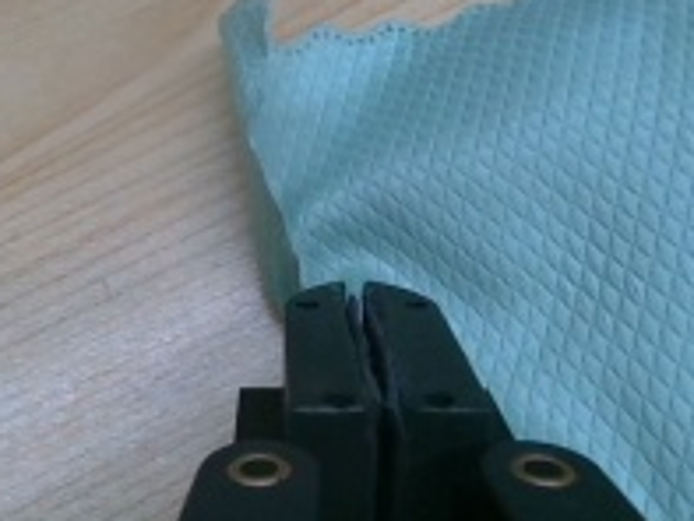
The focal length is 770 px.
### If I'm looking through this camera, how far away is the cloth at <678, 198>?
106 millimeters

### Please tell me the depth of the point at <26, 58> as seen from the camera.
135 millimeters

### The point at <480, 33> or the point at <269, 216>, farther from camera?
the point at <480, 33>

